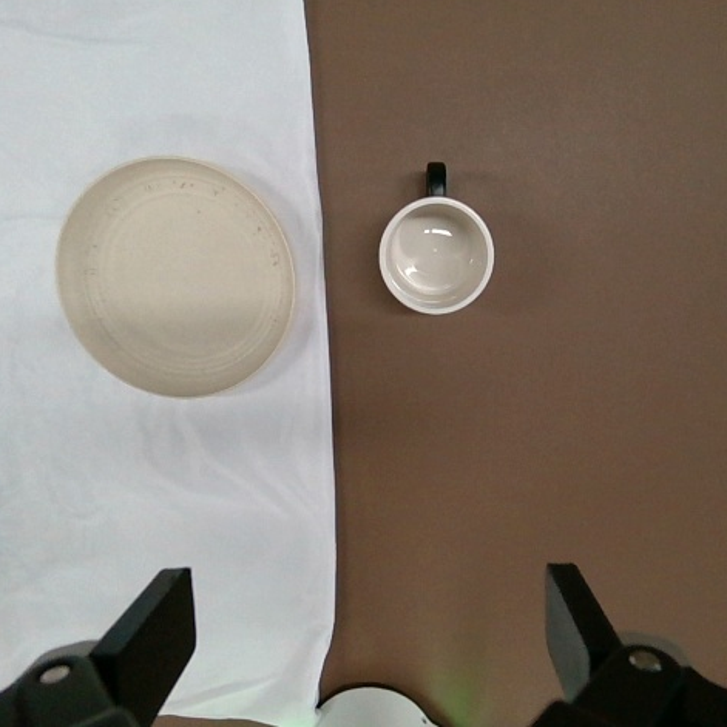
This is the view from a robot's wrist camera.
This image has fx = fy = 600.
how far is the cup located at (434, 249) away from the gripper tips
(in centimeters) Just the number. 44.0
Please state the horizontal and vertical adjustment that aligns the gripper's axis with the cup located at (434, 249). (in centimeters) right 3.8, then up 11.6
